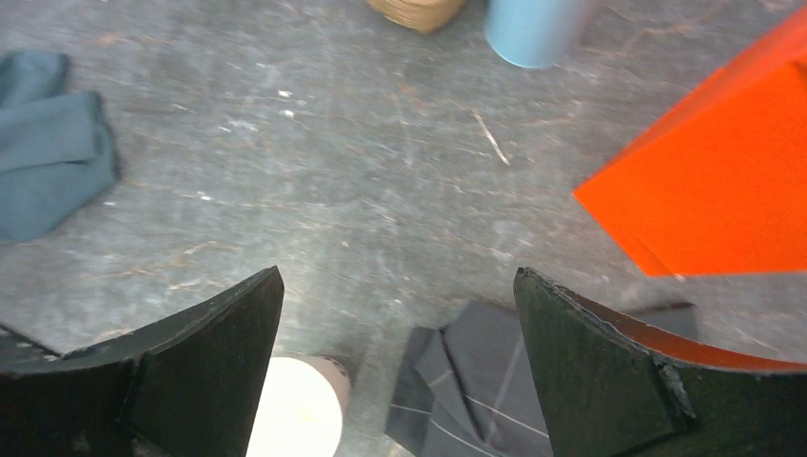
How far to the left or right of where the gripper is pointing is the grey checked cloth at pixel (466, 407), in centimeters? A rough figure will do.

right by 6 cm

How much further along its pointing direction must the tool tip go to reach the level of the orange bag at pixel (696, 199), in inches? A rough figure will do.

4 in

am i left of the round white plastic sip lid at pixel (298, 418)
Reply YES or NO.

NO

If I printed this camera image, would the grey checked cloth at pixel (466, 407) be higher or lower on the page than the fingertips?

lower

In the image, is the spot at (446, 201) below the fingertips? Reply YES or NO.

NO

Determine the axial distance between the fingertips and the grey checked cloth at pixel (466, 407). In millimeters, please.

21 mm

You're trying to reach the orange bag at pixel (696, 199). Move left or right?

right

